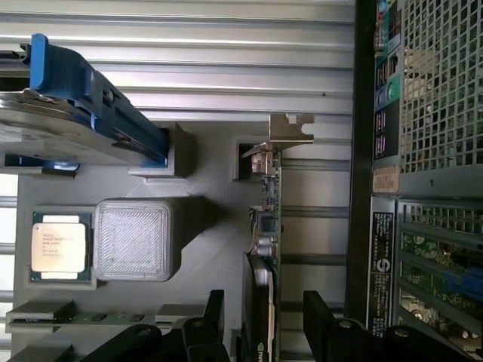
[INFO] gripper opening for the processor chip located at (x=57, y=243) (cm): 4.1
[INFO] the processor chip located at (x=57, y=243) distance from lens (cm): 22.7
